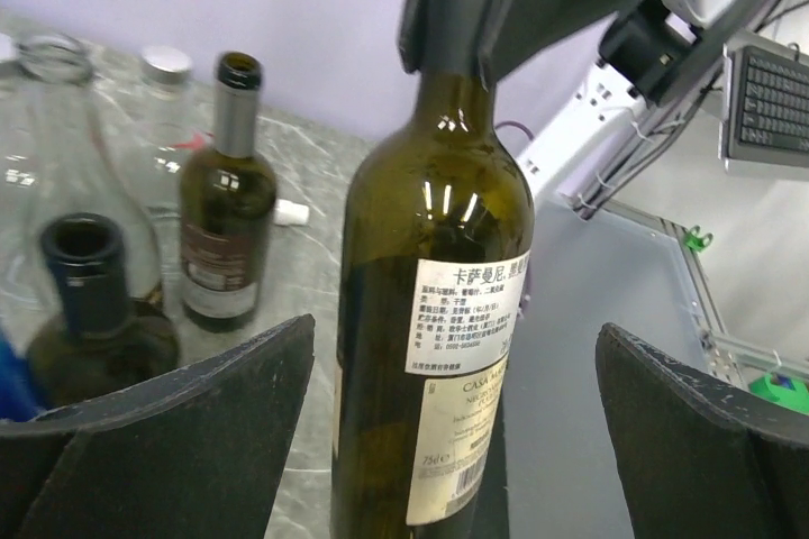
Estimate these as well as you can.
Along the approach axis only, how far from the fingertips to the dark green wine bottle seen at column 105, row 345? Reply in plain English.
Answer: Projected onto the approach axis, the distance from the fingertips to the dark green wine bottle seen at column 105, row 345 comes to 1.7 inches.
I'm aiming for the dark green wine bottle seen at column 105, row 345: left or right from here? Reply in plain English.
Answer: To bring the tool in line with the dark green wine bottle seen at column 105, row 345, nudge it left.
